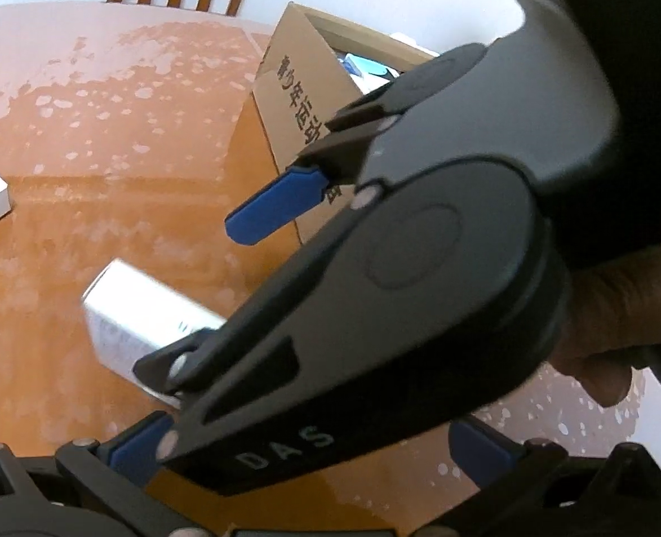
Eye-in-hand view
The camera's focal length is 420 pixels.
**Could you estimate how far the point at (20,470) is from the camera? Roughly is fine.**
The depth of the point at (20,470) is 0.07m.

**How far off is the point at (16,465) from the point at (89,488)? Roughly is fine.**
The distance of the point at (89,488) from the point at (16,465) is about 0.02m.

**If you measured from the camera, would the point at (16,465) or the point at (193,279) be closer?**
The nearer to the camera, of the point at (16,465) and the point at (193,279), is the point at (16,465).

